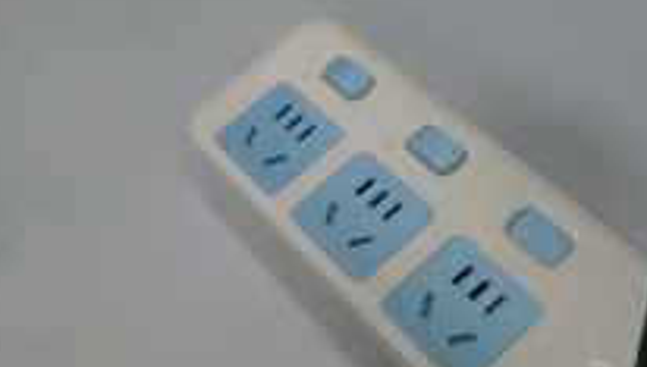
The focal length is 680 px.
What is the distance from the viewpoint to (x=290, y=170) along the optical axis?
0.230 meters

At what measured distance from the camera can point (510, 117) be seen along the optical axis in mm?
260

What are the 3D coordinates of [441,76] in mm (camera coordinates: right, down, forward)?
(44, -41, 273)

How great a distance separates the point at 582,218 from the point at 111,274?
0.539ft

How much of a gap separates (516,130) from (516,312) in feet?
0.270

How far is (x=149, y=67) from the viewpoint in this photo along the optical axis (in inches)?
11.68

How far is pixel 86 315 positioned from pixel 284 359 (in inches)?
3.09

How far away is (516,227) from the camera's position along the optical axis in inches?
8.28

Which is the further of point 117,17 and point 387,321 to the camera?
point 117,17

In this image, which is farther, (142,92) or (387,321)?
(142,92)

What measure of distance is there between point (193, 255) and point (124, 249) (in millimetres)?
29

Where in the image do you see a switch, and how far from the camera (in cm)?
(434, 152), 22.4 cm

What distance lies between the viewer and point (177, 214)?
26.2 centimetres

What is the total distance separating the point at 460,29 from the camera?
0.281 metres

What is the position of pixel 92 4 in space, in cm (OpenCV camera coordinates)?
(-11.1, -8.6, 31.9)

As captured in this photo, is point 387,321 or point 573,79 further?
point 573,79

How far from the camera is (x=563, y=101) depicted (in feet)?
0.854

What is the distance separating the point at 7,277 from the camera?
259 millimetres
